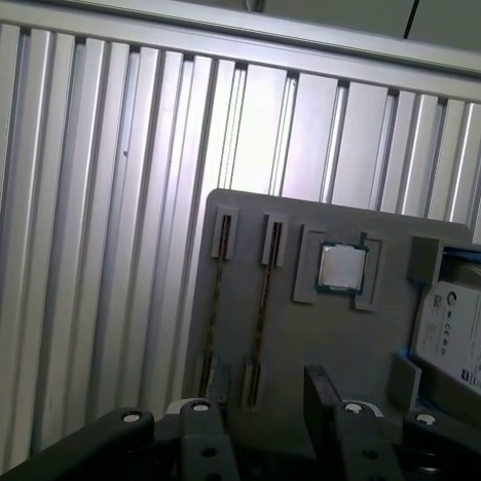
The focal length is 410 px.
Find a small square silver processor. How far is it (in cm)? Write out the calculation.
Pixel: (342, 261)
Opposite edges: (338, 292), (344, 244)
Span in pixels = √((344 - 338)² + (292 - 244)²) = 48 px
Real span ≈ 3.6 cm
Depth = focal length · real span / span in pixels = 410 · 3.6 / 48 = 30.8 cm
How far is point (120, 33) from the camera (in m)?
0.296
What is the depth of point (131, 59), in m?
0.300
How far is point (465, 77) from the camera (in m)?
0.315
